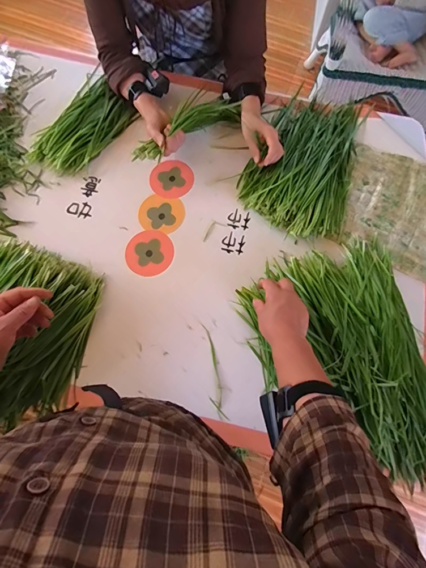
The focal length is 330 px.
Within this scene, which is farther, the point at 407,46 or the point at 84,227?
the point at 407,46

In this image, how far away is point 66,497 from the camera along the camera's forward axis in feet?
0.654

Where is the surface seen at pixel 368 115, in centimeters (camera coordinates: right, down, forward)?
(36.7, -39.7, 76.7)

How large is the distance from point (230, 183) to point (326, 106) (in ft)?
1.071

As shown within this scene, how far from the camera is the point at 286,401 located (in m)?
0.382

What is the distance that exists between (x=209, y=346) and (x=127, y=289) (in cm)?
18.8

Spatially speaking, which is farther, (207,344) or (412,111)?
(412,111)

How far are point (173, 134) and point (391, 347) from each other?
56.3 cm

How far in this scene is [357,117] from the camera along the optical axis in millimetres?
765

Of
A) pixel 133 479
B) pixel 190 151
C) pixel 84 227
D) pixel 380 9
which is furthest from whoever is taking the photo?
pixel 380 9

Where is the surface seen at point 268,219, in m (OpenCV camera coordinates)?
(0.115, -0.133, 0.668)

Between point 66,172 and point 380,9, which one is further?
point 380,9

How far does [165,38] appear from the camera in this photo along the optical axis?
0.767 m

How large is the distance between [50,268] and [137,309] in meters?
0.163

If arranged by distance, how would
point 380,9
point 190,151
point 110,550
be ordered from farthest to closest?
point 380,9
point 190,151
point 110,550

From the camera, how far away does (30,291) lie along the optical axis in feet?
1.350

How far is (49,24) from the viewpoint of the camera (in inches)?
68.35

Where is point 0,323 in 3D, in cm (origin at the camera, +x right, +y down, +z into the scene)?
(-24.1, 4.5, 37.0)

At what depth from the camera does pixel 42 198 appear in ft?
2.222

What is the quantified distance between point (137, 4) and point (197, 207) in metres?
0.457

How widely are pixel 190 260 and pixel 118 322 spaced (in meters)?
0.182

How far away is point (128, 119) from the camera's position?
2.447 ft

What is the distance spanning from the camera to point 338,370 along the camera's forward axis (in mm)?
543
